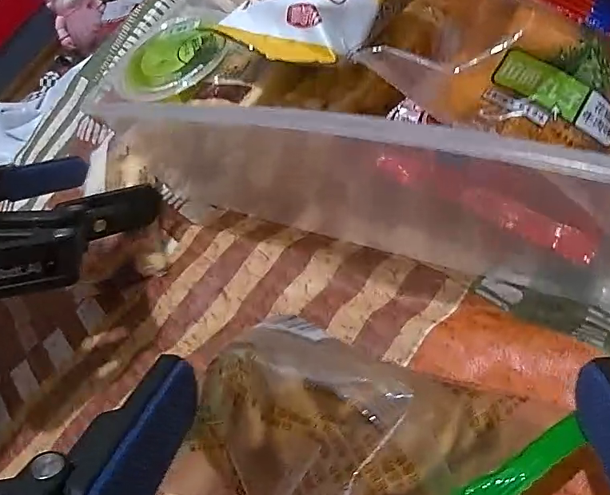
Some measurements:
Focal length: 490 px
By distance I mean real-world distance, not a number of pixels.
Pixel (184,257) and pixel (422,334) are 11.3 cm apart.
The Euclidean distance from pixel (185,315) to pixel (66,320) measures 7.4 cm.
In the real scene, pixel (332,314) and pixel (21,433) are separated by 15.8 cm, point to point.
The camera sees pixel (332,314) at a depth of 17.5 cm.
